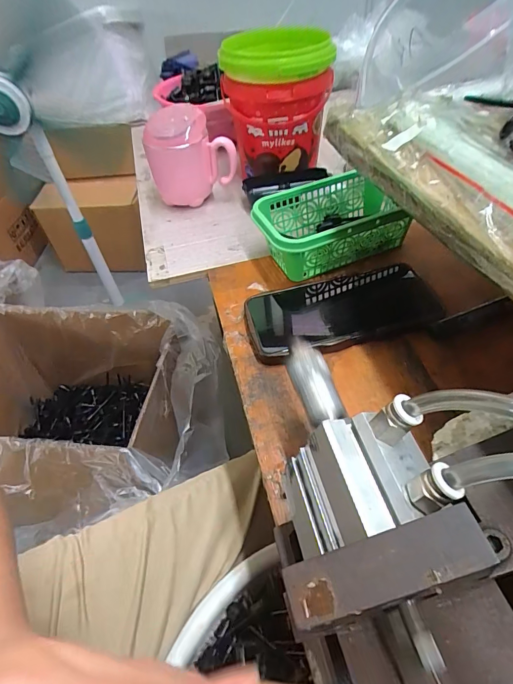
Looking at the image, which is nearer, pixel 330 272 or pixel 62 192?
pixel 330 272

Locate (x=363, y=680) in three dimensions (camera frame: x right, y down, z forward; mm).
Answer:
(47, 150, 168)

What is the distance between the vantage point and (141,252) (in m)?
1.376

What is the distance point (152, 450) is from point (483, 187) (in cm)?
57.1

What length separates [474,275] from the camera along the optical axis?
1.191ft

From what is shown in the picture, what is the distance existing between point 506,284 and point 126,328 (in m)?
0.731

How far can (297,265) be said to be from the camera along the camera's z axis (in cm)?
36.7

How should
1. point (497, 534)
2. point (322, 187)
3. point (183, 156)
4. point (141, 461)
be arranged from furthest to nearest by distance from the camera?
1. point (141, 461)
2. point (183, 156)
3. point (322, 187)
4. point (497, 534)

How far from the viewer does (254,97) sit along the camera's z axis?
42.9 cm

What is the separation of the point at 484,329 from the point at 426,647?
0.818 ft

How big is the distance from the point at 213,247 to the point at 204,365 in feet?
0.806

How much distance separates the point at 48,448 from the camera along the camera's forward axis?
1.873 feet

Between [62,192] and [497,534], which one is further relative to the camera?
[62,192]

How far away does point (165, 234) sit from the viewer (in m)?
0.467

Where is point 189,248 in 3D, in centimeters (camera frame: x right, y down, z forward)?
(-7.9, -10.9, 44.6)

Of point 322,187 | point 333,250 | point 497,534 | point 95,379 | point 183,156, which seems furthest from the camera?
point 95,379

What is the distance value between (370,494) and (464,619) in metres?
0.076

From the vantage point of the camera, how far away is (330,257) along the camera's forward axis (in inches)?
14.63

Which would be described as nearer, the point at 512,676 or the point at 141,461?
the point at 512,676

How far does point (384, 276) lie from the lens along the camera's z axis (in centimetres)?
41.4

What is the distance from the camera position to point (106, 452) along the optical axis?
0.566 meters

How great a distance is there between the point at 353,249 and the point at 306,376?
0.668ft

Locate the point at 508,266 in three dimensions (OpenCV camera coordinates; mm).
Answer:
(114, -34, 171)
